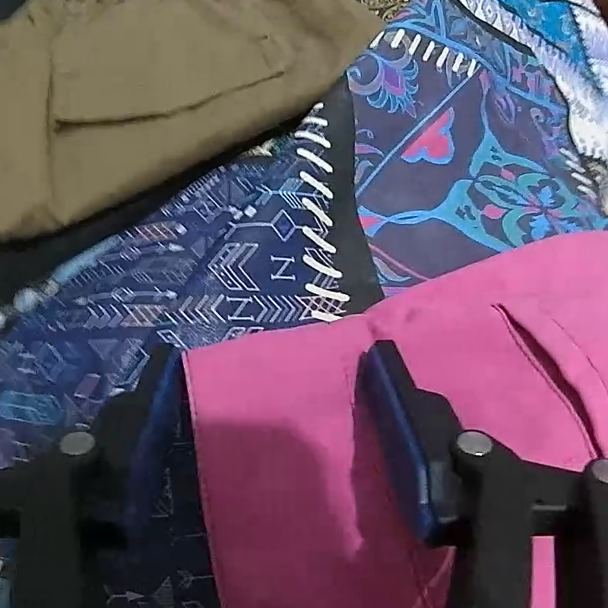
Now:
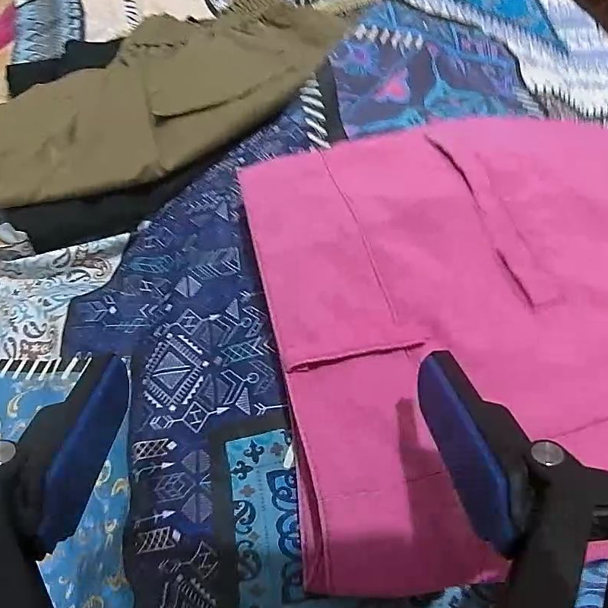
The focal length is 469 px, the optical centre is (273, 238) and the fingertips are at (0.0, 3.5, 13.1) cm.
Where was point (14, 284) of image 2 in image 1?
out of view
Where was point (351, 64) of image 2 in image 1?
[379, 93]
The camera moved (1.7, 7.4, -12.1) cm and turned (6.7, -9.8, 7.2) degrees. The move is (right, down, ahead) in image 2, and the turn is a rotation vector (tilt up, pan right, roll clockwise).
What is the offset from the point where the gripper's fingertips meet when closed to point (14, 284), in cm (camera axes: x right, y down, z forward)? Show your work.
In image 1: out of view, so can't triangulate
Depth by eye ≈ 28.9 cm
Right of the camera ≈ -18.1 cm
Down from the camera ≈ 3.2 cm
Offset = (right, down, depth) − fingertips = (-18.1, 3.2, 28.9) − (0.0, 3.5, 13.1) = (-18.1, -0.3, 15.8) cm
If I closed now, would that point be between the fingertips? no
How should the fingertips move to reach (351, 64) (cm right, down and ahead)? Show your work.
In image 1: (379, 93)
Lens distortion: small
Corrected for the turn = (379, 93) rotated by (-6.7, 9.8, -7.2) degrees = (446, 128)
Disparity in x = 446 − 351 = 95 px
Pixels from centre = 446 − 273 = 173 px
Depth = (focal length × move right − pixels from centre × move ahead) / disparity = (469 × 1.7 − 173 × (-12.1)) / 95 = (797.3 − (-2093.3)) / 95 = 2890.6 / 95 = 30.4 cm
Right of the camera ≈ 5.4 cm
Down from the camera ≈ -11.9 cm
Offset = (right, down, depth) − fingertips = (5.4, -11.9, 30.4) − (0.0, 3.5, 13.1) = (5.4, -15.4, 17.3) cm
If I closed now, would that point be between the fingertips? no
